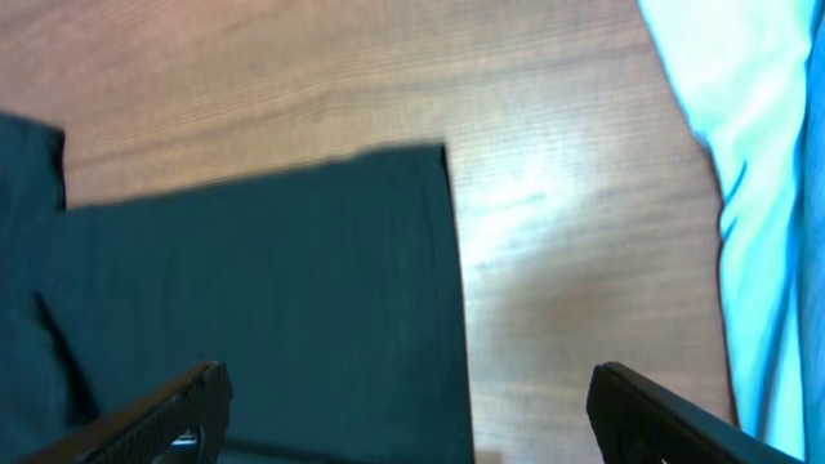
Question: I need the approach-axis distance from the fingertips to the black fabric located at (279, 275). Answer in cm. Just the number.
Answer: 21.6

Question: From the hand camera, give the cloth located at (735, 43)'s vertical offset from the gripper centerline. Answer in cm.
Answer: 7.0 up

Question: What's the approach-axis offset to the cloth located at (735, 43) from the fingertips? Answer in cm. Just the number.
Answer: 18.7

Question: Tell me if the cloth located at (735, 43) is further right than the fingers. Yes or no?
Answer: yes

Question: Which way is the black fabric located at (279, 275) from the gripper, left or right?
Answer: left

